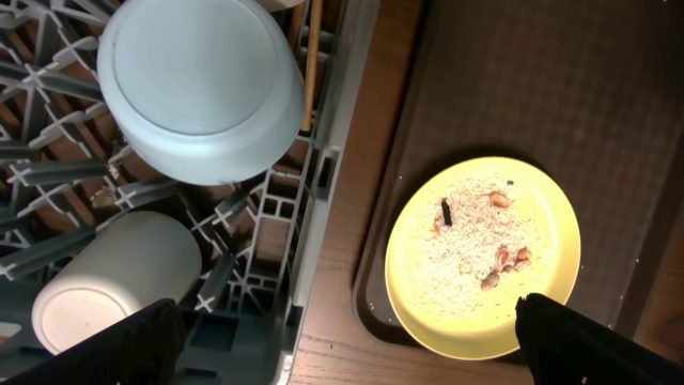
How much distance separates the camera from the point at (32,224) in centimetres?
26.8
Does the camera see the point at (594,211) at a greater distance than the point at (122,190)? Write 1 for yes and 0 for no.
1
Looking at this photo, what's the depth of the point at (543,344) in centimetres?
7.9
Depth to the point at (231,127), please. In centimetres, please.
17.9
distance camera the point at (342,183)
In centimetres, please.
29.8
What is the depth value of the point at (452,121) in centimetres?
30.4
